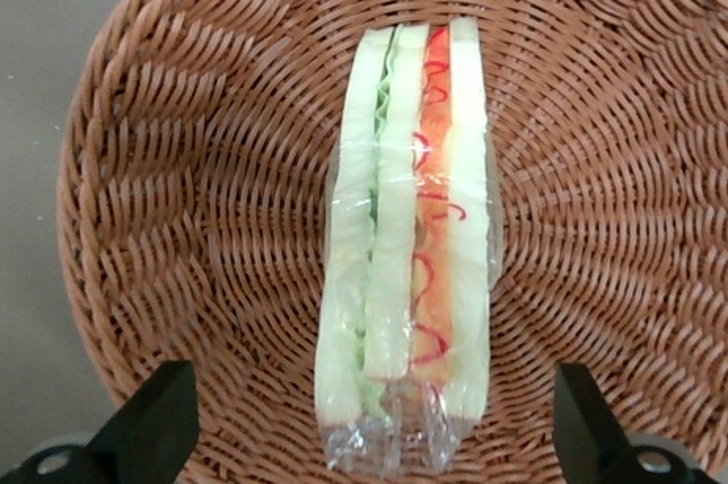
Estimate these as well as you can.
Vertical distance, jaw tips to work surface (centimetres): 12.6
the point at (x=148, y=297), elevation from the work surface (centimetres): 3.6
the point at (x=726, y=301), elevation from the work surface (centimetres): 3.8
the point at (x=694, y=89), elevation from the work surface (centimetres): 2.9
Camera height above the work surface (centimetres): 27.8
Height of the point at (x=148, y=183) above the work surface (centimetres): 3.1
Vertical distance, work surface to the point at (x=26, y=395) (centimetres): 0.0
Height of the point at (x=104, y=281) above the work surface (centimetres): 4.9
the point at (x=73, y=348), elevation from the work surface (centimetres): 0.0
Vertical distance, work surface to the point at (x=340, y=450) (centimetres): 13.5
